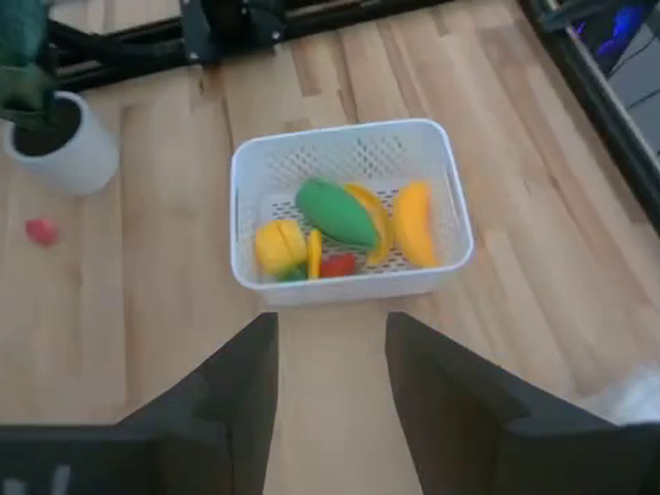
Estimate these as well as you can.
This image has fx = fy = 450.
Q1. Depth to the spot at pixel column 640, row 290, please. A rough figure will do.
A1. approx. 43 cm

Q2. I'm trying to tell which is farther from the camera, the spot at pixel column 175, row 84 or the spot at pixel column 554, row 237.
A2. the spot at pixel column 175, row 84

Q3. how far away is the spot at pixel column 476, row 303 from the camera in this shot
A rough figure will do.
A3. approx. 42 cm

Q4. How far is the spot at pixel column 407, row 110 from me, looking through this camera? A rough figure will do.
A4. approx. 52 cm

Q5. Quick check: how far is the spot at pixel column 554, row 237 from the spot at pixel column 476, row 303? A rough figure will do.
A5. approx. 11 cm

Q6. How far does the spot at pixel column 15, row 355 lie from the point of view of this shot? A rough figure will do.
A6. approx. 43 cm

